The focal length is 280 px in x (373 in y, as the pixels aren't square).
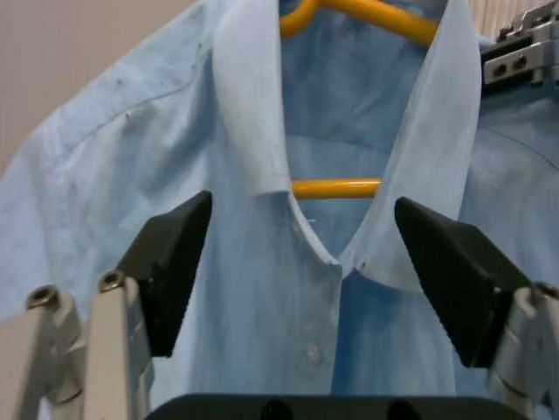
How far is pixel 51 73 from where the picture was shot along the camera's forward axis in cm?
40.5

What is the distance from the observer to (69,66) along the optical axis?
416 mm

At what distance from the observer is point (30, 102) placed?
0.393 meters

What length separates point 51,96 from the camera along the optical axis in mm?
405
